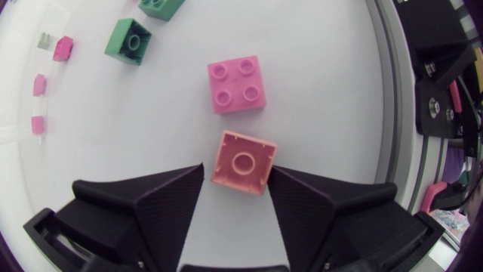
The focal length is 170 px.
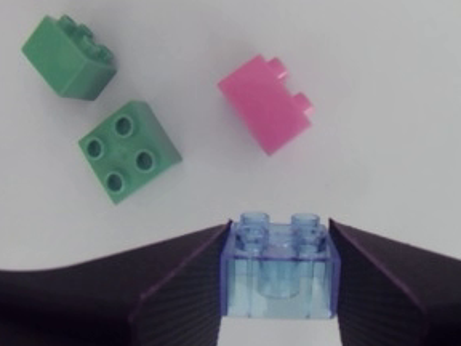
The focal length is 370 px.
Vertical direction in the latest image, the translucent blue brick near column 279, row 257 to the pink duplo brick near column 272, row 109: up.
